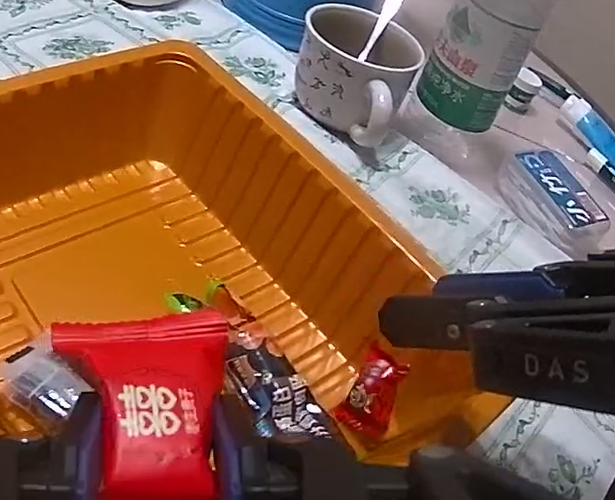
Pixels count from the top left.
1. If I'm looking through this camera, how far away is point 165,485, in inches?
5.1 inches
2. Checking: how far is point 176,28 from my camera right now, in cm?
50.1 centimetres
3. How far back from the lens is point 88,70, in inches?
12.8 inches
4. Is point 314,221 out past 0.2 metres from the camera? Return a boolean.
true
